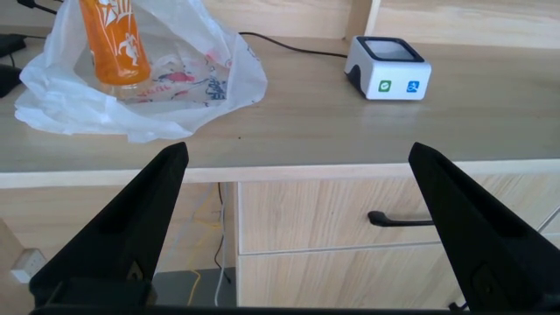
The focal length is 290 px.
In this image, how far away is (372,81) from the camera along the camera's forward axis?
411 mm

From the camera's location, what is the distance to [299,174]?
0.973 ft

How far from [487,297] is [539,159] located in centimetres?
34.7

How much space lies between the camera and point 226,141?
31.9 centimetres

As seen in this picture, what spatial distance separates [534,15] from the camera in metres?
0.713

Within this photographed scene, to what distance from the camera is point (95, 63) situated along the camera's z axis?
374mm

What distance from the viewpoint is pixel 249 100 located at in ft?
1.229

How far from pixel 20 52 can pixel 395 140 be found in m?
0.631

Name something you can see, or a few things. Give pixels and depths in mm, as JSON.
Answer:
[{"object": "bag", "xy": [201, 79], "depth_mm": 439}]

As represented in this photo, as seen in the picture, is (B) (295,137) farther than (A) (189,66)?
No

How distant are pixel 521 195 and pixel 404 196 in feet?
0.531

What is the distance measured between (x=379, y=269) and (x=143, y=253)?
42.5 cm

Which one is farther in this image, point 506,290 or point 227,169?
point 227,169

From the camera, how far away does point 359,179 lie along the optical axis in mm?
318

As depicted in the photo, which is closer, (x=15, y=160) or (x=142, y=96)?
(x=15, y=160)

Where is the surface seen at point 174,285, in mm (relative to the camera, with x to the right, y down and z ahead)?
(-397, 453, 1084)

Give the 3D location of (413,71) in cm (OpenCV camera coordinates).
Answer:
(19.0, -13.4, 41.1)

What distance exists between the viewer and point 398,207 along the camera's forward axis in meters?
0.357
